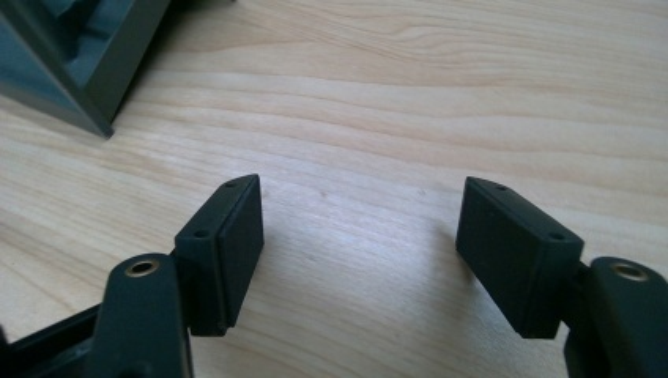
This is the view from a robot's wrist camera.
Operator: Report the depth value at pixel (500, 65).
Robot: It's 5.7 in away.
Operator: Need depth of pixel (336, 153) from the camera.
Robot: Looks like 4.9 in.
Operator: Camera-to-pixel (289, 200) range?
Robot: Approximately 4.5 in.
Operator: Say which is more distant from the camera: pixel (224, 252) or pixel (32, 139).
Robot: Pixel (32, 139) sits farther back.
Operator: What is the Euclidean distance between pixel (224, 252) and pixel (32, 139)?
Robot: I'd say 4.4 in.
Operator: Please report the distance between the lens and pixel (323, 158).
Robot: Pixel (323, 158) sits about 4.8 in away.
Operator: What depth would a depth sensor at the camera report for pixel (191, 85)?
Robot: Roughly 5.5 in from the viewpoint.
